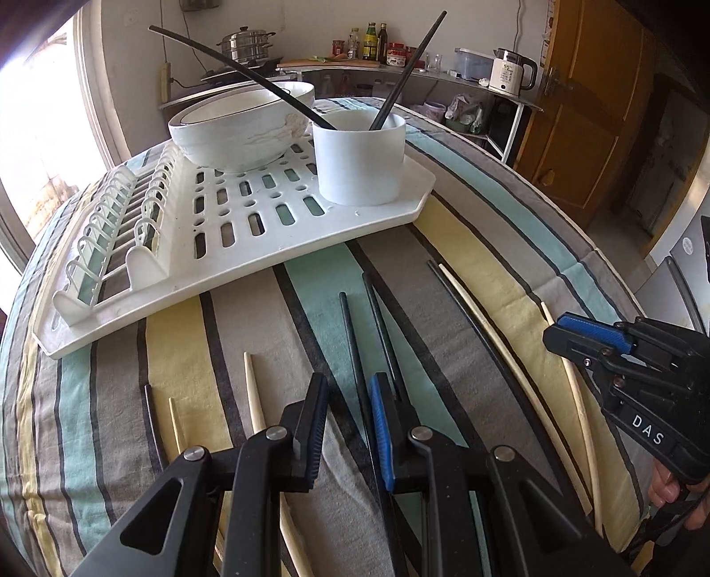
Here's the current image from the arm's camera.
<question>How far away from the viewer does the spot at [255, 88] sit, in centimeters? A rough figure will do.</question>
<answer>It's roughly 23 centimeters from the lens.</answer>
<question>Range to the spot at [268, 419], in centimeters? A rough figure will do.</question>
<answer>It's 12 centimeters away.</answer>
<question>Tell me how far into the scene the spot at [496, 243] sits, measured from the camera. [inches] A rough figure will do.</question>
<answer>8 inches from the camera.</answer>
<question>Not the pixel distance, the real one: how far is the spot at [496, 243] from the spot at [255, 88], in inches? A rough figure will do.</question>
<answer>I get 12 inches.</answer>
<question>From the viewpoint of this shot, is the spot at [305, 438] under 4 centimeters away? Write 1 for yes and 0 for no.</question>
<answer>0</answer>
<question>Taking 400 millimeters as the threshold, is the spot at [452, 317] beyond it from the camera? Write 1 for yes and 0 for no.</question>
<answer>0</answer>
